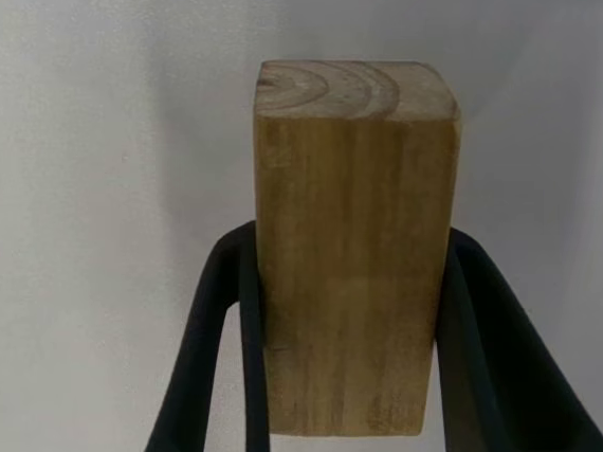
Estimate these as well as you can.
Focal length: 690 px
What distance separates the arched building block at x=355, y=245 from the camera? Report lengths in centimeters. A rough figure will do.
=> 10
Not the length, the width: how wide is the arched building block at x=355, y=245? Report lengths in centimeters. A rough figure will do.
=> 3
